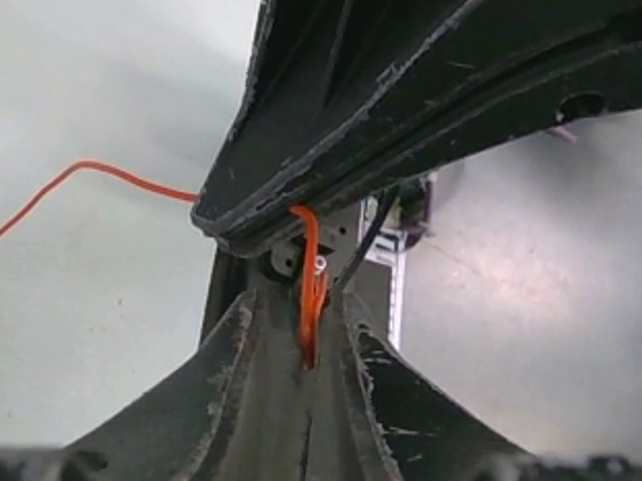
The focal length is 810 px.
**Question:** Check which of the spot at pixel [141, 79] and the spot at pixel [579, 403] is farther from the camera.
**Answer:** The spot at pixel [579, 403].

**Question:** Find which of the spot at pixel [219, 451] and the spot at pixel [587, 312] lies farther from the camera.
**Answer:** The spot at pixel [587, 312].

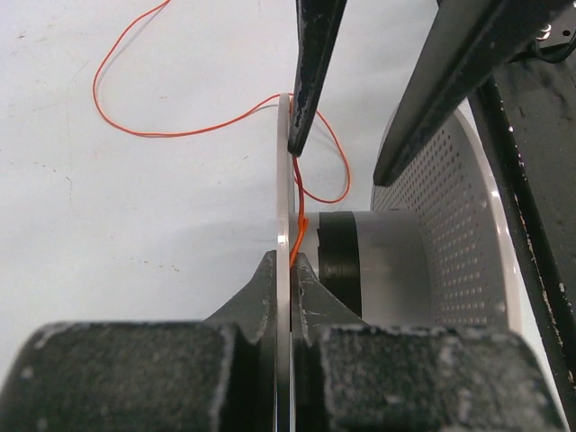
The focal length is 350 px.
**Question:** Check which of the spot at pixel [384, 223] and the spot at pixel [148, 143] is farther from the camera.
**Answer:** The spot at pixel [148, 143].

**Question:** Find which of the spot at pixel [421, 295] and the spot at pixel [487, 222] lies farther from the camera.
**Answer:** The spot at pixel [421, 295].

